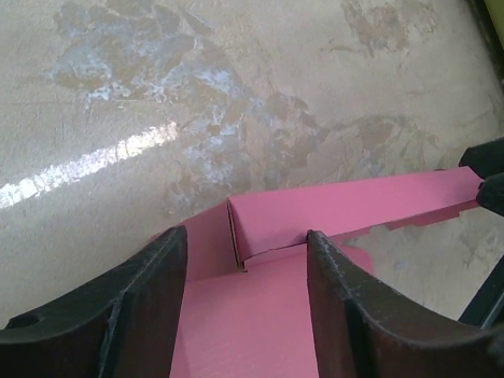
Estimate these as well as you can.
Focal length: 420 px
- the paper box located at (243, 357) distance (gripper tips): 10.0 cm
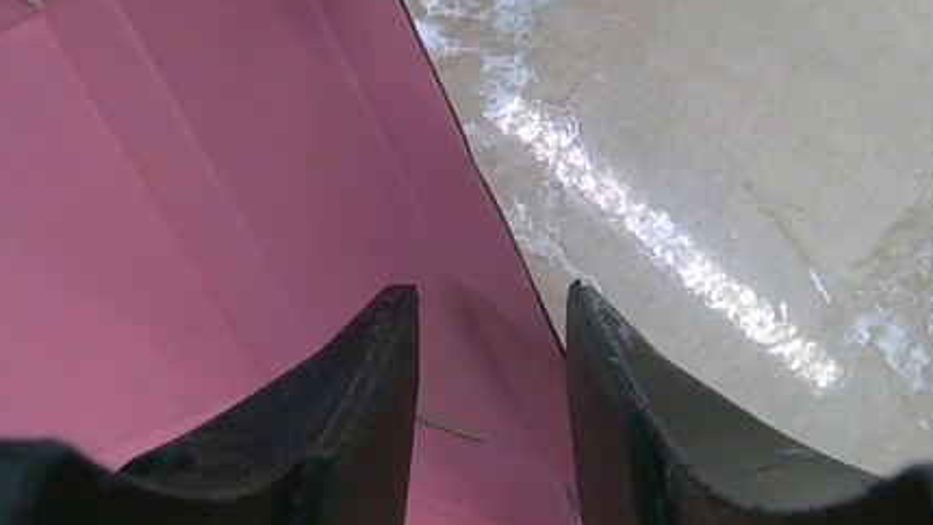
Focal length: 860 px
- the pink sheet located at (85, 207) distance (gripper tips): 14.9 cm
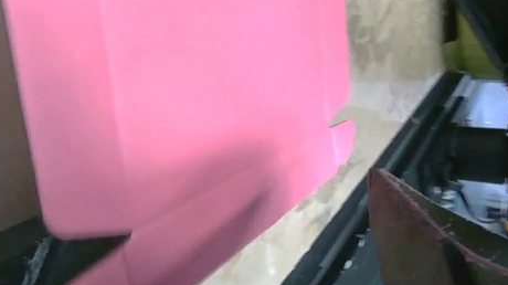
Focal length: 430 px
- the pink sheet located at (175, 2) distance (gripper tips): 6.5 cm
